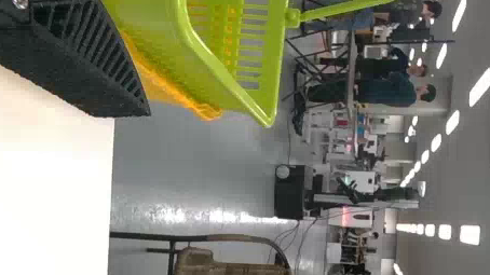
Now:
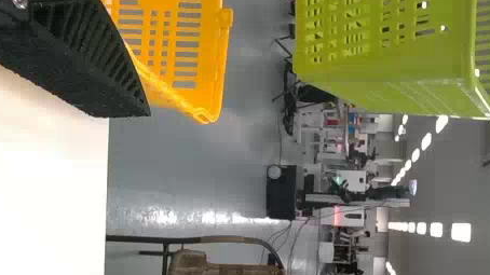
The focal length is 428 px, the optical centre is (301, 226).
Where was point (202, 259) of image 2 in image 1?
[208, 257]
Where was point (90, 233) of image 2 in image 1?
[94, 230]
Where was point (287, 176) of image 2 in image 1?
[296, 176]
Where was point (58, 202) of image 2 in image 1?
[63, 198]
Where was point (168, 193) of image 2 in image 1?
[177, 191]
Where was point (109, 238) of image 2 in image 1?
[116, 235]
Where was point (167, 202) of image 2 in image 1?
[175, 200]
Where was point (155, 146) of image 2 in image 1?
[164, 144]
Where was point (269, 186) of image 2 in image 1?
[277, 185]
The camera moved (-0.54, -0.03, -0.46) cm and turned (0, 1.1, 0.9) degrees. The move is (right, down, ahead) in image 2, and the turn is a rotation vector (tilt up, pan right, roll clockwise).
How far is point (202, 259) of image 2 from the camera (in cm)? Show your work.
Match in image 1: (208, 257)
Lens distortion: small
Corrected for the turn = (208, 257) rotated by (0, -1.1, -0.9) degrees = (200, 259)
Shift in x = 200 - 202 = -2 px, too small to triangulate
Depth ~ 176.8 cm
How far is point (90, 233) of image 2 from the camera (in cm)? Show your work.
Match in image 1: (94, 230)
Lens distortion: small
Corrected for the turn = (94, 230) rotated by (0, -1.1, -0.9) degrees = (84, 233)
Shift in x = 84 - 90 = -6 px, too small to triangulate
Depth ~ 58.5 cm
